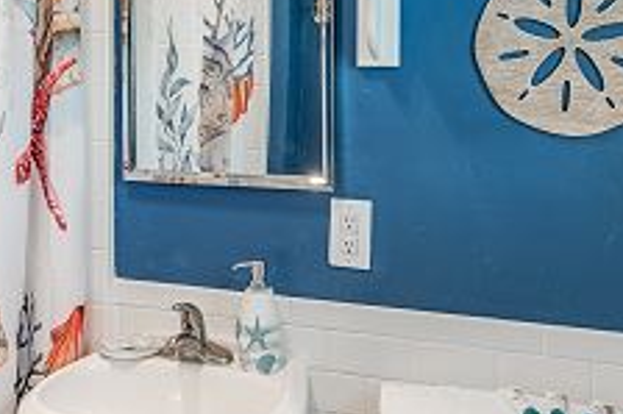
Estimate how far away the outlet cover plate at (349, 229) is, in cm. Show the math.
Edge pixels: (351, 198), (349, 269)
True size: about 13.3 cm
Apparent size = sqrt((351 - 349)^2 + (269 - 198)^2) = 71 px
Focal length: about 750 px
Distance = focal length * true size / apparent size = 750 * 13.3 / 71 = 140.5 cm
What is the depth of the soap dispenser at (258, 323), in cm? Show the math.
Edge pixels: (258, 259), (262, 373)
True size: about 21.1 cm
Apparent size = sqrt((262 - 258)^2 + (373 - 259)^2) = 114 px
Distance = focal length * true size / apparent size = 750 * 21.1 / 114 = 138.8 cm
